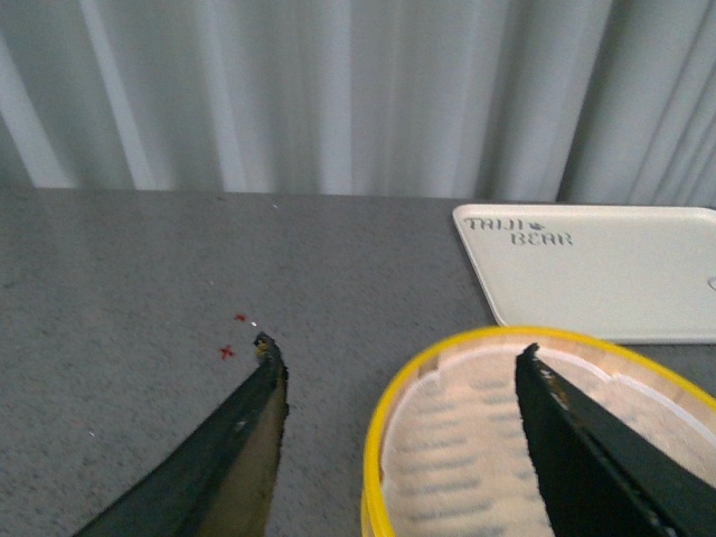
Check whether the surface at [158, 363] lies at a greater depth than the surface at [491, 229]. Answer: No
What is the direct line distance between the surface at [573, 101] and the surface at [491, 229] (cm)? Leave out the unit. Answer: 19.6
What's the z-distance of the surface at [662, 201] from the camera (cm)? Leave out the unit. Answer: 65.5
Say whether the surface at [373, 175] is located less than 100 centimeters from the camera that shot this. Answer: Yes
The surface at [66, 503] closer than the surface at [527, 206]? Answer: Yes
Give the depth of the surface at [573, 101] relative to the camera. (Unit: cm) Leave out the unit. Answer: 57.6
